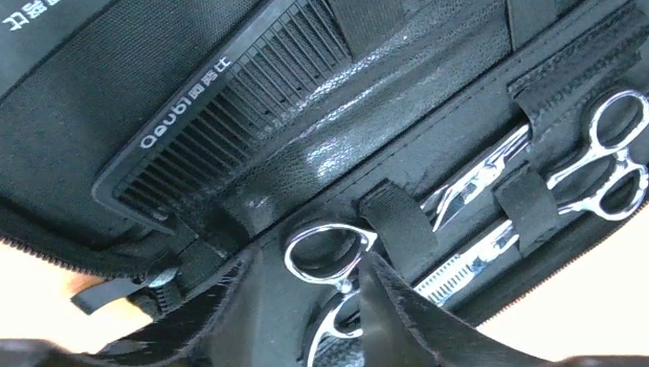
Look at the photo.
Distance between the point at <208, 259> and the comb at <218, 100> please
Give it in inches.
Answer:
A straight line from the point at <208, 259> to the comb at <218, 100> would be 2.1 inches long.
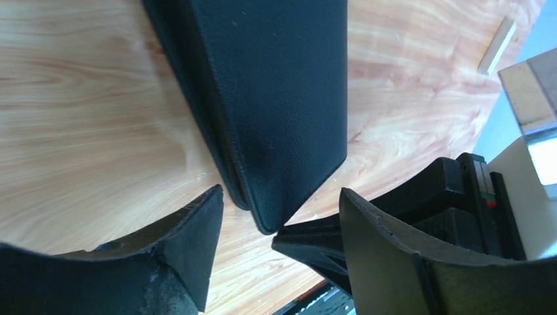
Distance between the small wooden stick at <497, 46> and the point at <437, 297> please
Give it in inches.
Answer:
A straight line from the small wooden stick at <497, 46> to the point at <437, 297> would be 19.4 inches long.
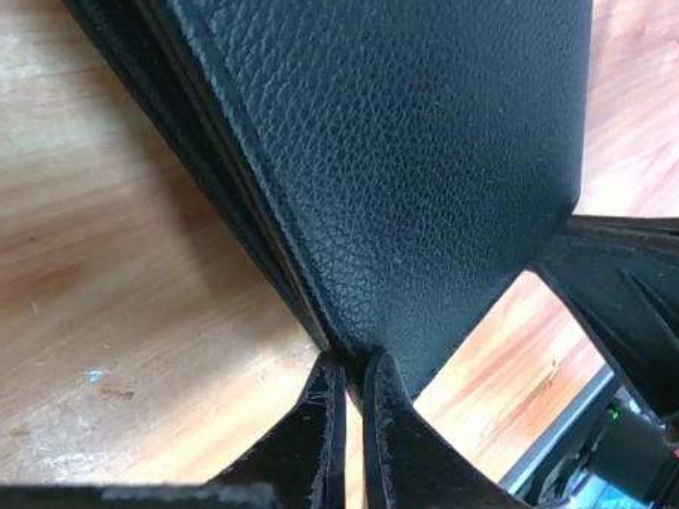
Distance between the leather case at <388, 120> and the point at <251, 266> please
Give it in inches.
Answer:
A straight line from the leather case at <388, 120> to the point at <251, 266> would be 1.7 inches long.
